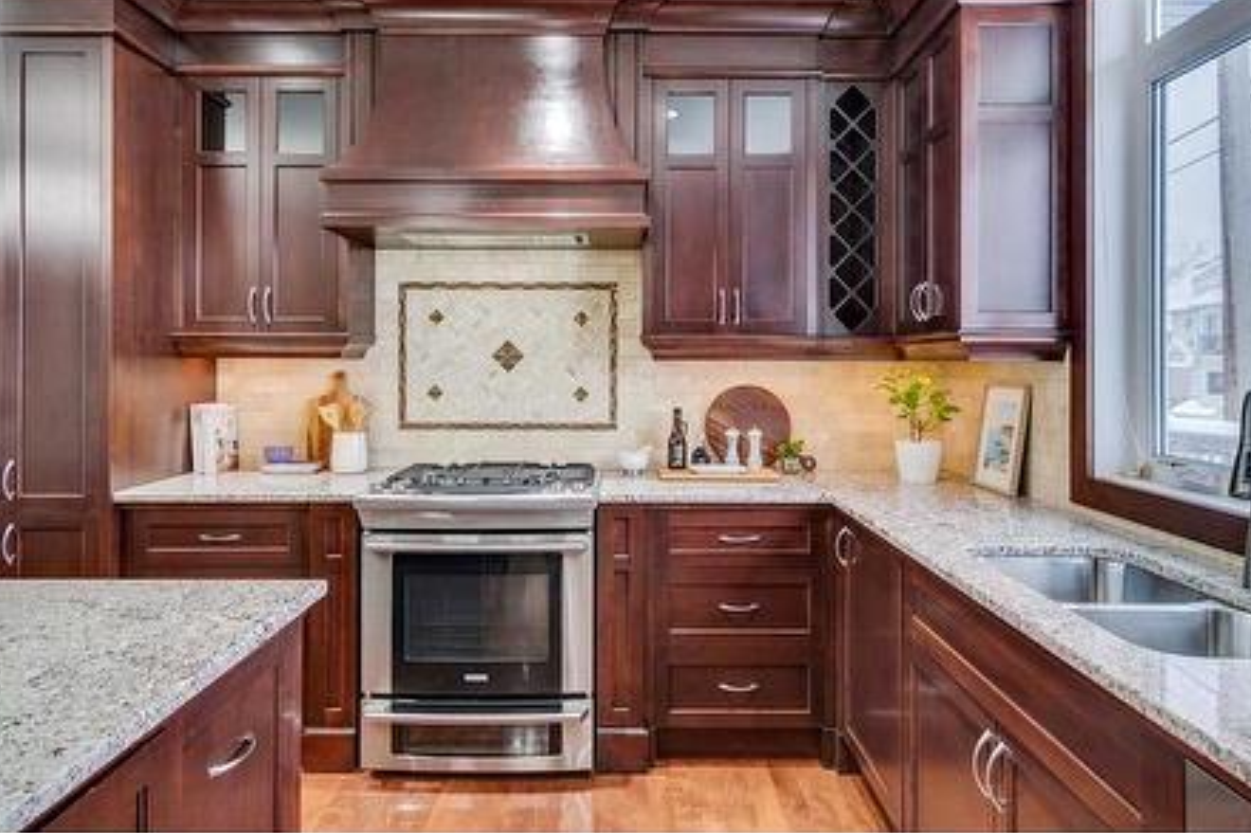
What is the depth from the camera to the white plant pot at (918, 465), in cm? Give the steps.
Edges: (895, 462), (941, 462)
Actual span across the view ≈ 17.1 cm
Span in pixels = 941 − 895 = 46 px
Focal length ≈ 860 px
Depth = focal length × actual span / span in pixels = 860 × 17.1 / 46 = 319.7 cm
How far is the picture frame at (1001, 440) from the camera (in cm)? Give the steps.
Edges: (1010, 385), (995, 493)
Actual span across the view ≈ 36.8 cm
Span in pixels = √((1010 − 995)² + (493 − 385)²) = 109 px
Depth = focal length × actual span / span in pixels = 860 × 36.8 / 109 = 290.3 cm
